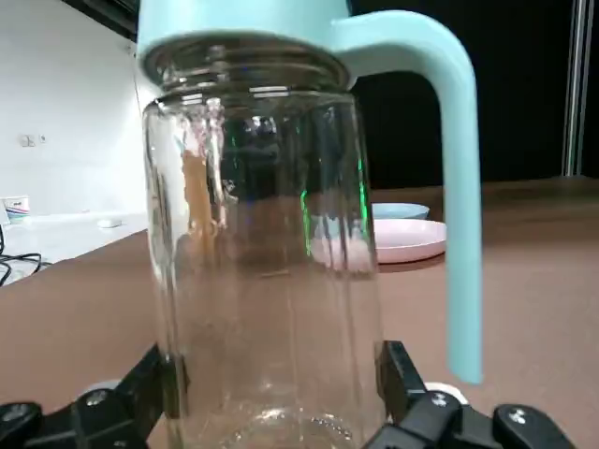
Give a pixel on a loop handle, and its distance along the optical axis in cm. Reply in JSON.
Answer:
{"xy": [458, 186], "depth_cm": 10.7}

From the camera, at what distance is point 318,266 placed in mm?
113

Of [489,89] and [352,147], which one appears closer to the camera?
[352,147]

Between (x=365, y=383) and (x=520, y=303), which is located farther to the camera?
(x=520, y=303)

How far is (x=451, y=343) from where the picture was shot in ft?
0.345

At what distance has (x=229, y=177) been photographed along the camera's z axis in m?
0.105

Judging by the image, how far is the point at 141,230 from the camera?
818mm

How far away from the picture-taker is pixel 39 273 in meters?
0.514

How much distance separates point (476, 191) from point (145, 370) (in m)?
0.117

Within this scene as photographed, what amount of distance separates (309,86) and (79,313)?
34.9 cm

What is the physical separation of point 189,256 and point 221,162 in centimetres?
3.0

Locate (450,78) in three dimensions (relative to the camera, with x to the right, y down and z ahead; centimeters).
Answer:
(4.2, -4.2, 10.1)

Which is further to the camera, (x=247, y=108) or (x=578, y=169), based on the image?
(x=578, y=169)

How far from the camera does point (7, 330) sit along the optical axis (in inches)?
12.74

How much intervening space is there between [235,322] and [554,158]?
1.336 meters

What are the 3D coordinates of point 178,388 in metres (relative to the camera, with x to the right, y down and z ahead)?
(-0.039, 0.050, 0.114)

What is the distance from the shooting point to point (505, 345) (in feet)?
0.757

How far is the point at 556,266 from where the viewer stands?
36.5cm

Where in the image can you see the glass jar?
[266, 262]
